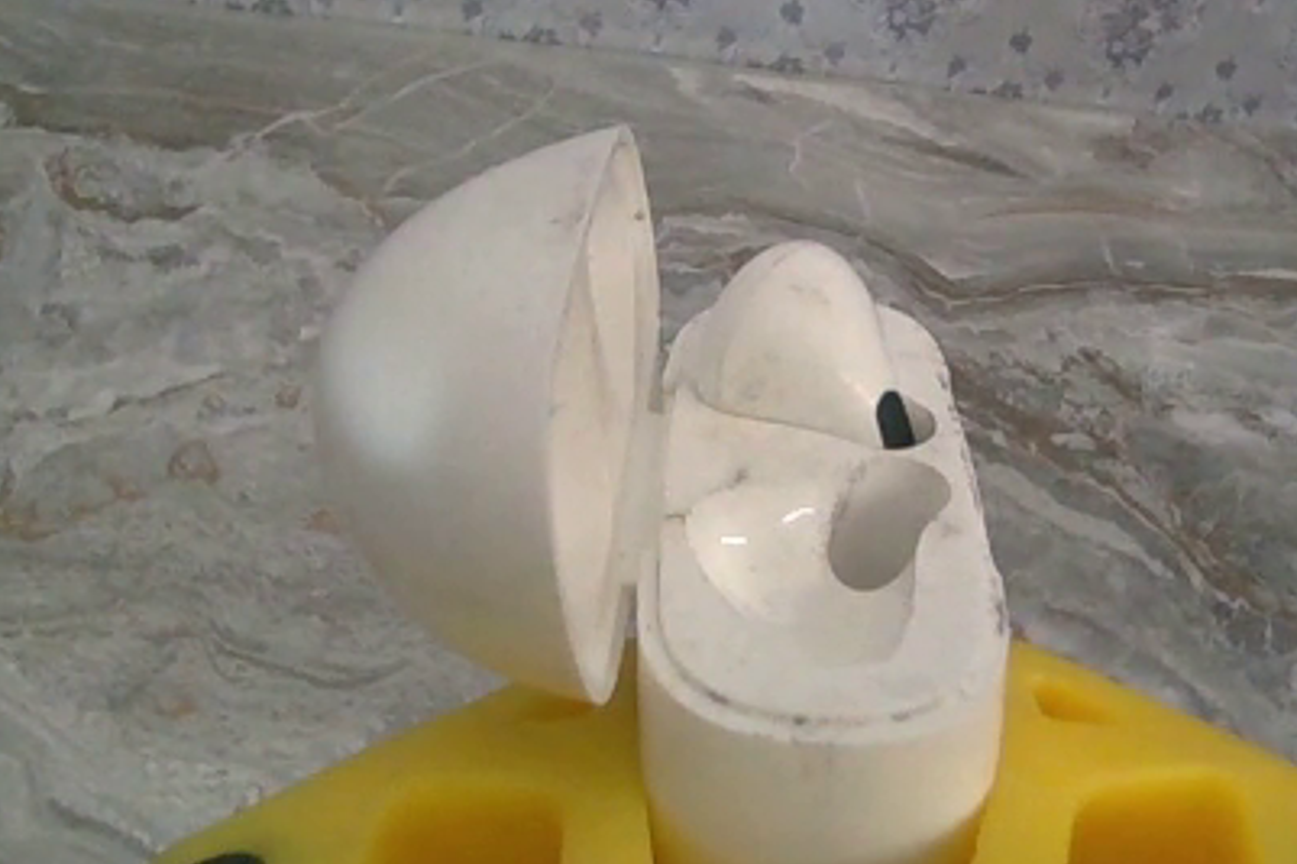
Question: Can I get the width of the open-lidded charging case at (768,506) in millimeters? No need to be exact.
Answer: 46 millimetres

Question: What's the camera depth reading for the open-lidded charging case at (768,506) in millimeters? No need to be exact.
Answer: 76 millimetres

